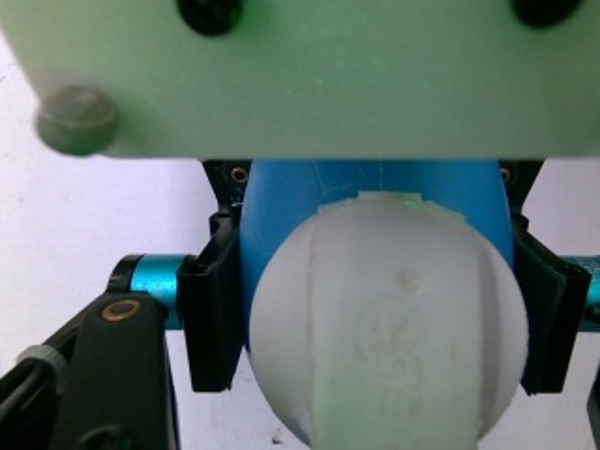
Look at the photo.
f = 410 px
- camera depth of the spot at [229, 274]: 8.6 centimeters.
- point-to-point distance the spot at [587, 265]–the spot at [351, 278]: 5.9 centimeters.
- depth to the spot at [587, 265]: 8.2 centimeters.
